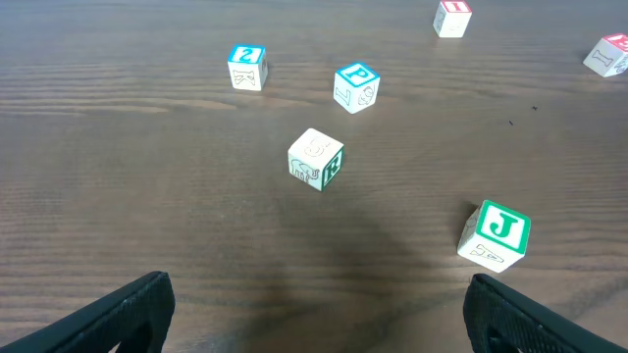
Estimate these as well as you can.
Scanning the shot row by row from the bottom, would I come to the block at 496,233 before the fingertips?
No.
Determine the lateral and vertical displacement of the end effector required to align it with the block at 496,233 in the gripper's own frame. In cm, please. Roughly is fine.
Right: 11 cm; down: 4 cm.
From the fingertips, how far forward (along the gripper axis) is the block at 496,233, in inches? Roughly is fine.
3 in.
